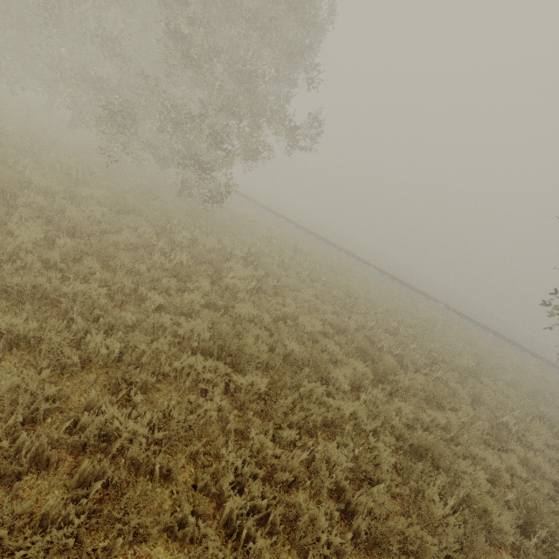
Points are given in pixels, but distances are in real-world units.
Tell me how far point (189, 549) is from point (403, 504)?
3591 millimetres

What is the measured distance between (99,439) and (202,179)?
11947 millimetres

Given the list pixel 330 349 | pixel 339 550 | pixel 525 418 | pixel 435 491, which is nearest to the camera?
pixel 339 550

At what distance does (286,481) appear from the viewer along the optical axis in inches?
153

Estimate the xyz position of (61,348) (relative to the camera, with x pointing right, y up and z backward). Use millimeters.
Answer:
(-3111, -979, -3990)

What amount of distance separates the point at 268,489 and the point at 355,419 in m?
3.00

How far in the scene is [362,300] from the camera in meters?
13.6

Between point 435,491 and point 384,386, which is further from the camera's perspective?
point 384,386

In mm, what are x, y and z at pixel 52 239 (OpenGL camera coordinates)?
(-5281, 926, -6512)

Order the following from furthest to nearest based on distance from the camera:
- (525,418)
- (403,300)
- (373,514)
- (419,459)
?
1. (403,300)
2. (525,418)
3. (419,459)
4. (373,514)

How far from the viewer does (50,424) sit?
3285 millimetres

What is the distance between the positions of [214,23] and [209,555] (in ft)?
48.3

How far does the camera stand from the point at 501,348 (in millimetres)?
21500

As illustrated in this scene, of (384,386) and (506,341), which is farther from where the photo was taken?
(506,341)

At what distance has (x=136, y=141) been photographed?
1198 cm

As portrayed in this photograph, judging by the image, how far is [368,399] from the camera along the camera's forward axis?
6191mm

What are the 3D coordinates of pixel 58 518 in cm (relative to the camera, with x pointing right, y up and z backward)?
(-193, -208, -244)

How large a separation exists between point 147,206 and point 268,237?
20.9ft

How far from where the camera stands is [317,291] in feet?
39.8

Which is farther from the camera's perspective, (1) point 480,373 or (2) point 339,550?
(1) point 480,373

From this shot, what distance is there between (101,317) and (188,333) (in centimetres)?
145

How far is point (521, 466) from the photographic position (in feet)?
21.1
